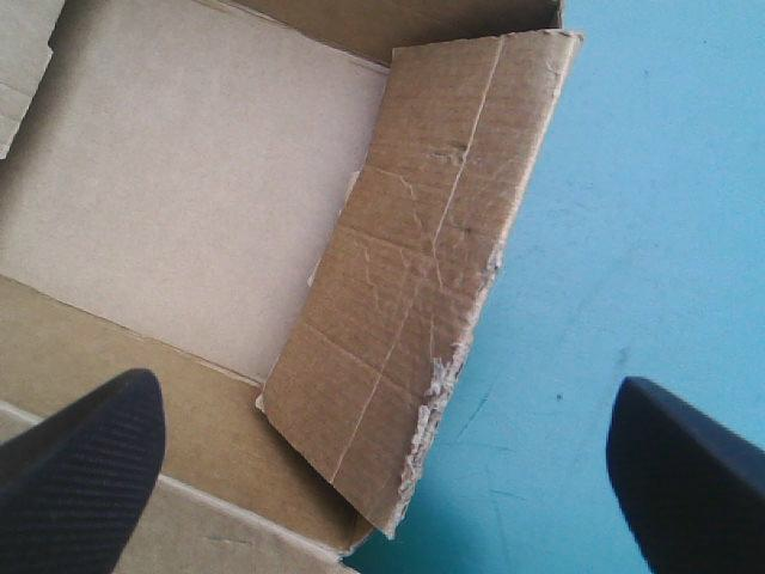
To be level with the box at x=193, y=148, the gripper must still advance 20.2 centimetres.
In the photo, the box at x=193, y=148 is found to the left of the gripper.
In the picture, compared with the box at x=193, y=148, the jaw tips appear lower.
